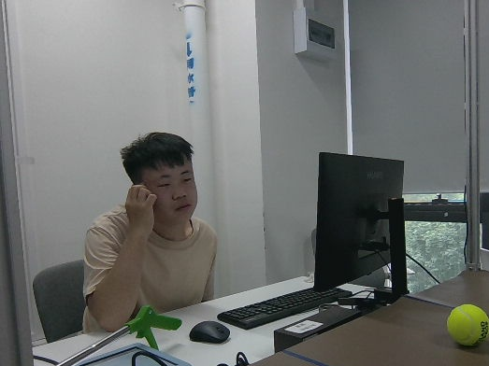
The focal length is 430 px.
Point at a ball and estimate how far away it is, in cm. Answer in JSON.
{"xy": [468, 322], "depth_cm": 70.8}
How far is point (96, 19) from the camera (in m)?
2.301
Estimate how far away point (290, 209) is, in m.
2.502
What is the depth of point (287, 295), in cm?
141.5
